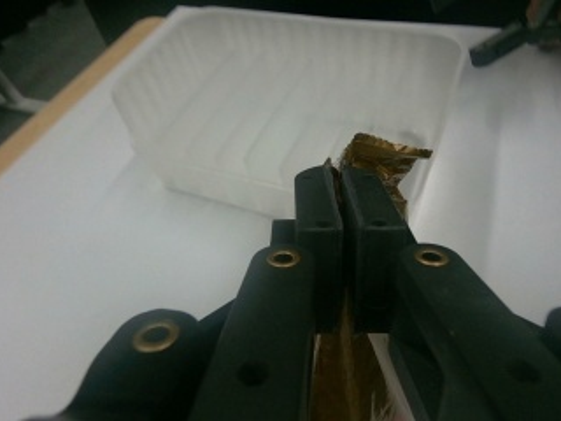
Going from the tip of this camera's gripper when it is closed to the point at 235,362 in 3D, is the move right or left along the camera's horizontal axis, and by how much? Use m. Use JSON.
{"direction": "left", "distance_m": 0.019}

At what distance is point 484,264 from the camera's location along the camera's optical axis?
10.03 inches

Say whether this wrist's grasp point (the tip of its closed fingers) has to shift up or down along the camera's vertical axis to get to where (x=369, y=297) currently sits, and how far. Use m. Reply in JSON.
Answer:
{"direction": "down", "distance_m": 0.024}

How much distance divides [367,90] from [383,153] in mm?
215

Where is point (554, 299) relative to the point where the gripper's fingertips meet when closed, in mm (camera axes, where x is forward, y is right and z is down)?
(125, 165, 62)

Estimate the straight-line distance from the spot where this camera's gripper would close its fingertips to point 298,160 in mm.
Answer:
240

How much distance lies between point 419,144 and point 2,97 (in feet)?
6.496

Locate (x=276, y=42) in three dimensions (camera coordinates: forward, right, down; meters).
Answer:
(0.327, -0.003, -0.144)

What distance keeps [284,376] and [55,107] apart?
1.760 feet

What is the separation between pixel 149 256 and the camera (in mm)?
302

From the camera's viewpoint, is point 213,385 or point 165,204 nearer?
point 213,385

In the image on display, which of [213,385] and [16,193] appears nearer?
[213,385]

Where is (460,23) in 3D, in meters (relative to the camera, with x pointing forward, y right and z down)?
(0.442, 0.217, -0.226)

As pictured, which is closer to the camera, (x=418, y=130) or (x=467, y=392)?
(x=467, y=392)

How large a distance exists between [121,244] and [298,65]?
21.1 centimetres

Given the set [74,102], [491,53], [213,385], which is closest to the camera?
[213,385]

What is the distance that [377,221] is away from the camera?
83 mm

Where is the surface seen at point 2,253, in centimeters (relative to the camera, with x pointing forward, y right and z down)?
(32.7, -22.7, 3.5)

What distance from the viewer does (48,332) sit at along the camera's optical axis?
0.904ft

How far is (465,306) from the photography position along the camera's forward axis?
6.0cm

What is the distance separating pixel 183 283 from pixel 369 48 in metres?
0.228

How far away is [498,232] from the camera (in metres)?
0.268

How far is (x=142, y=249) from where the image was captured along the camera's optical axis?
1.007ft

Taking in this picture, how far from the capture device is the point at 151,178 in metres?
0.357

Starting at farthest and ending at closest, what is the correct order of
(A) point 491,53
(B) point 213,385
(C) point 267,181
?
1. (A) point 491,53
2. (C) point 267,181
3. (B) point 213,385

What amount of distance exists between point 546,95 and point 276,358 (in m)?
0.412

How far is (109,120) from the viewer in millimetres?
424
